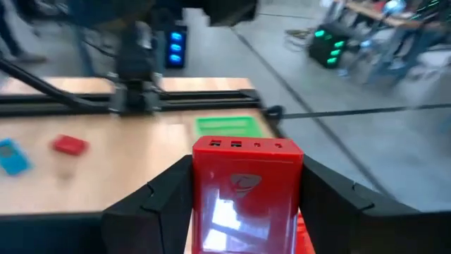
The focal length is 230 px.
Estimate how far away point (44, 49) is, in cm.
250.1
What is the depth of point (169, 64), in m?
2.57
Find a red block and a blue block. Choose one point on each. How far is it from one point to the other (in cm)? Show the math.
Red block: pixel (246, 168), depth ≈ 9.0 cm
Blue block: pixel (15, 162), depth ≈ 43.0 cm
Gap across the image ≈ 41.0 cm
Depth gap = 43.0 - 9.0 = 34.0 cm
Straight-line distance = sqrt(gap across the image^2 + depth gap^2) = sqrt(41.0^2 + 34.0^2) = 53.3 cm
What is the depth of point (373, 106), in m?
2.67
